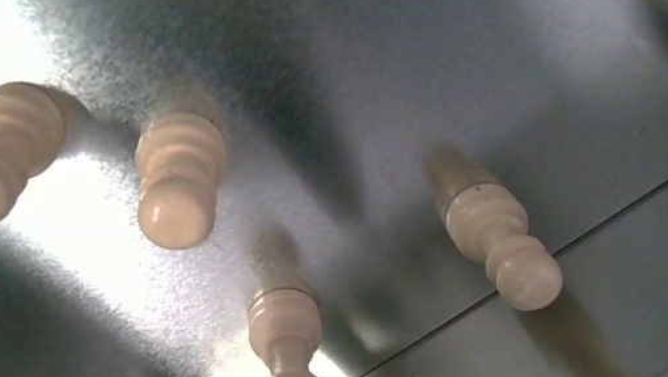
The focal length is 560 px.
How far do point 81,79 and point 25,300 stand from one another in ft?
0.171

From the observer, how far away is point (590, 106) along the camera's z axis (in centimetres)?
12.0

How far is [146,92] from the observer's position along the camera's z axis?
102 millimetres

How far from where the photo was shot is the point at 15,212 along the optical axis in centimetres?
10.8

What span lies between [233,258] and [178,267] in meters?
0.012

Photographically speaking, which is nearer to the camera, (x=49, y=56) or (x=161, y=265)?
(x=49, y=56)

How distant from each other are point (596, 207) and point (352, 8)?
7.3 cm

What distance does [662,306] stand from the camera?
0.350 ft

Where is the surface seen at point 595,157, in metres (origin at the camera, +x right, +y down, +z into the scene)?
(0.057, -0.006, 0.125)

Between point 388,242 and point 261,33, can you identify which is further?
point 388,242

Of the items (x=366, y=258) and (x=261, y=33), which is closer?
(x=261, y=33)

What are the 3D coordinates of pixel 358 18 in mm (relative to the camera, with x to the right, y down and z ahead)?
(4, -30, 103)

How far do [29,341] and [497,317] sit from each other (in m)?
0.106

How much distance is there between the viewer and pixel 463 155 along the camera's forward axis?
4.69 inches

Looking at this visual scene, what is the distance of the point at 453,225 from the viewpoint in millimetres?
119

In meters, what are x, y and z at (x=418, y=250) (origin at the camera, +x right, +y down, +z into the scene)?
(0.019, 0.014, 0.128)

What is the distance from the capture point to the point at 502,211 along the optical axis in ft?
0.374

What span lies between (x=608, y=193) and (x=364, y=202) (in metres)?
0.056

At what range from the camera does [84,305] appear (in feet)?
0.393

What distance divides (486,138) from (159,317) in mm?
82

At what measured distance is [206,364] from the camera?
13.3 cm
